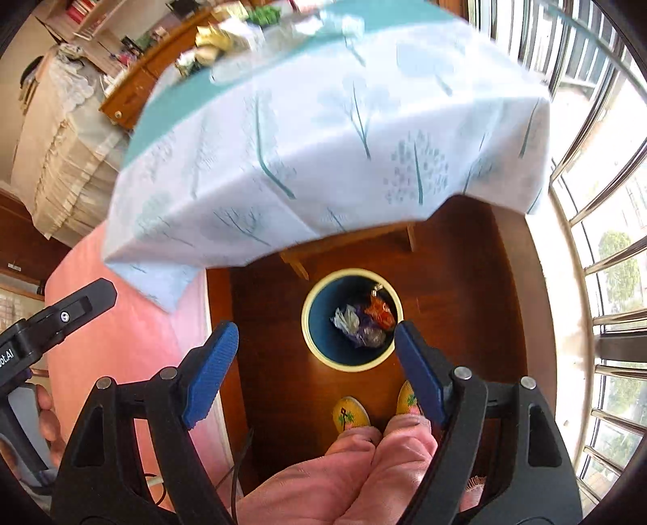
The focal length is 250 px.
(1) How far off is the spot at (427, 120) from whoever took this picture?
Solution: about 18.0 cm
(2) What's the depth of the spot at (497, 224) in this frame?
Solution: about 62.0 cm
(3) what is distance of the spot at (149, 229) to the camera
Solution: about 26.5 cm
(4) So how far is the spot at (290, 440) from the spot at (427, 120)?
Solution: about 102.0 cm
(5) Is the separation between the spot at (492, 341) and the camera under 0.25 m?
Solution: no
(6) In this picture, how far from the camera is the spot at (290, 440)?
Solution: about 74.8 cm
